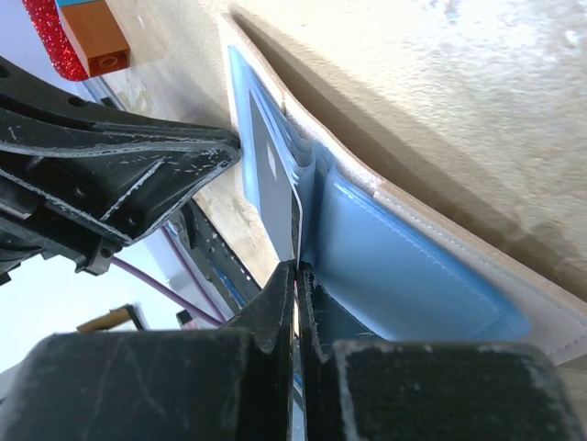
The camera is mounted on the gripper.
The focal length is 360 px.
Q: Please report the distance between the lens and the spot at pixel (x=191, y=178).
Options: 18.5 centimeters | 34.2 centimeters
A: 18.5 centimeters
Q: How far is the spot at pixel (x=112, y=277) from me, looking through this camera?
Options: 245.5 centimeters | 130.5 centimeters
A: 245.5 centimeters
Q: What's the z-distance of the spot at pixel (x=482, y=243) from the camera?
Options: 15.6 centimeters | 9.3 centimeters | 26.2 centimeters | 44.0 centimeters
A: 9.3 centimeters
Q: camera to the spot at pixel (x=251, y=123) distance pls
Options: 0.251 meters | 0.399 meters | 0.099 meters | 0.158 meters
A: 0.158 meters
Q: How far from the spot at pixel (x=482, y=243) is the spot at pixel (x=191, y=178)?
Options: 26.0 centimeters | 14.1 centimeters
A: 14.1 centimeters
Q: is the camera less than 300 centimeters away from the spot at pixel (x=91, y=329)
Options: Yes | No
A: Yes
